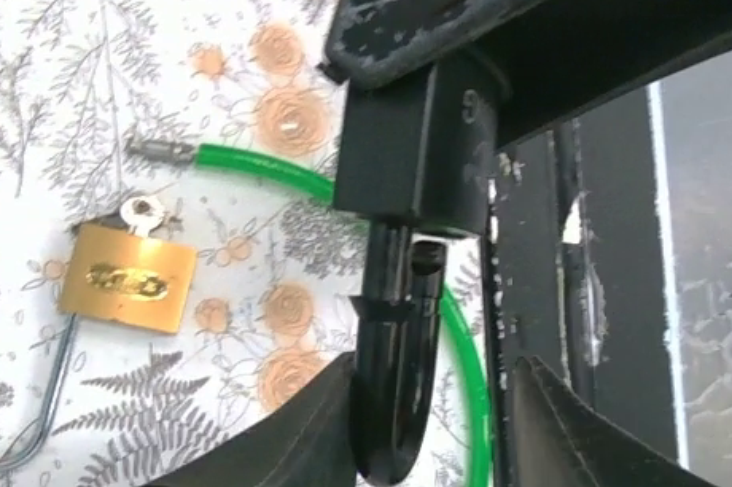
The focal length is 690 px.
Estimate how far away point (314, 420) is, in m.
0.103
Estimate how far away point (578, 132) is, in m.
0.440
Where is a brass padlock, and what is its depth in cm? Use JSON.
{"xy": [131, 271], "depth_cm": 33.9}
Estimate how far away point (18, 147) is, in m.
0.342
